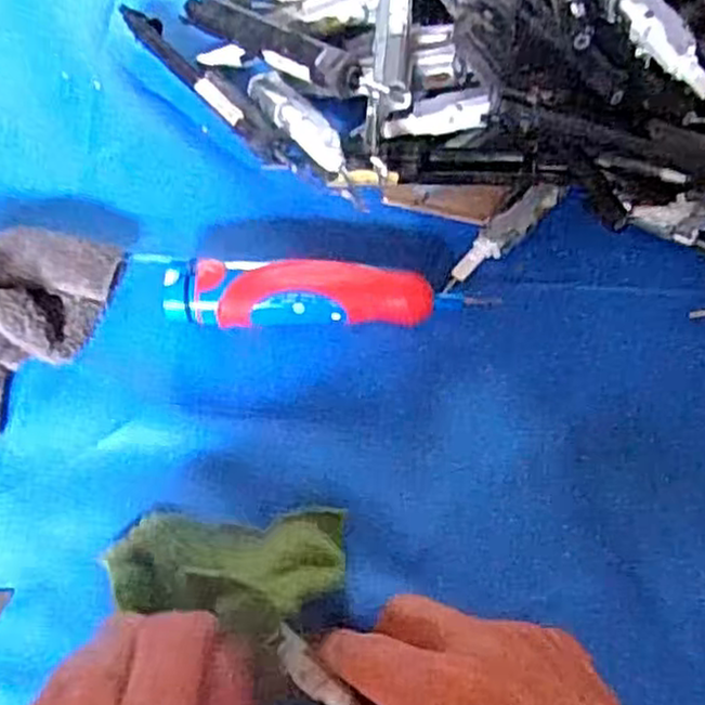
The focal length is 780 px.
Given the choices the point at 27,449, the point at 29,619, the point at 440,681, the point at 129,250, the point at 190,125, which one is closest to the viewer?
the point at 440,681

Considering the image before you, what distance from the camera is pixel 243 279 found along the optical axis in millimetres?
382

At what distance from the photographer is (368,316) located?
38.3 cm

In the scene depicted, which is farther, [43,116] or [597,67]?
[43,116]

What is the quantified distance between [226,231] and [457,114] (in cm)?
13.6

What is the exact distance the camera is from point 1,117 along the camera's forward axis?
47.2 cm

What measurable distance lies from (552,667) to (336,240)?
0.253 m

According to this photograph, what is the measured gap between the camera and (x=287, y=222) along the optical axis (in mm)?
431

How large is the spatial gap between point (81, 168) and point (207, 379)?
0.504 feet

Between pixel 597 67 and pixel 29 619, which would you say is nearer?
pixel 29 619

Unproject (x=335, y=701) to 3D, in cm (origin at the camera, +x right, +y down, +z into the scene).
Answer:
(-0.7, 13.8, 29.7)

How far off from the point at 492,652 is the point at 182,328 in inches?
8.69

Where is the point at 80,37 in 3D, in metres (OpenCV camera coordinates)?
(-0.161, -0.186, 0.500)

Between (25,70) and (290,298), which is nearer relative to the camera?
(290,298)

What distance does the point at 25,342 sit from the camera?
39.2 centimetres

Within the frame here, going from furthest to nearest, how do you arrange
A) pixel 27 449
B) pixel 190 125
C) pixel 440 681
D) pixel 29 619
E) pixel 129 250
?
pixel 190 125, pixel 129 250, pixel 27 449, pixel 29 619, pixel 440 681

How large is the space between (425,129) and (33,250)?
0.684ft

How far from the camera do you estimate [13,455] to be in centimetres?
37.8

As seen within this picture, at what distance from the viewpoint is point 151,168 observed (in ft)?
1.478

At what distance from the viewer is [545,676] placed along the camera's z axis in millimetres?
253

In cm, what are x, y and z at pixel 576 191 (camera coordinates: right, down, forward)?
(11.6, -8.2, 40.1)

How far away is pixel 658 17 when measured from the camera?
0.366m

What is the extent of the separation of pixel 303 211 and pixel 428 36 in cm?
12.7
